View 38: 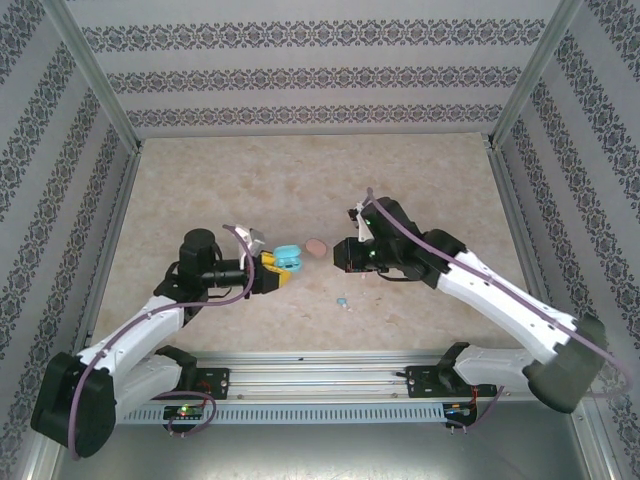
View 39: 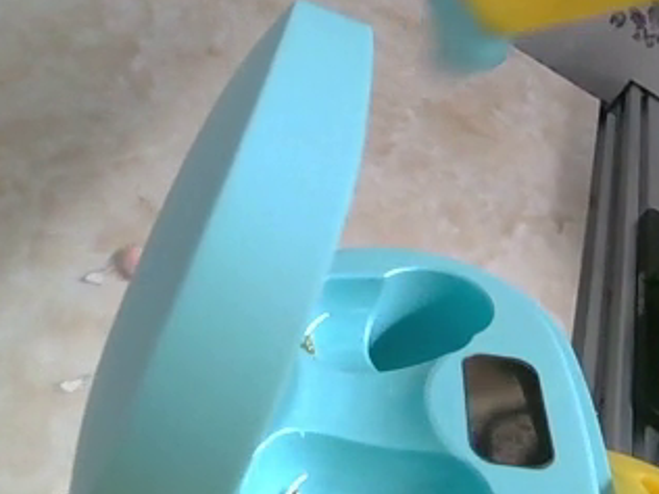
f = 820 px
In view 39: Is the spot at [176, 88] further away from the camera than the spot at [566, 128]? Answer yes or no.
No.
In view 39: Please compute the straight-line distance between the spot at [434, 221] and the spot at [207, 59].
6.3 inches.
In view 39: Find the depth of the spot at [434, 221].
18.2 inches.
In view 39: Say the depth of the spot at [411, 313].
4.1 inches.
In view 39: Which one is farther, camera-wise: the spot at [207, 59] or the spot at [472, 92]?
The spot at [472, 92].
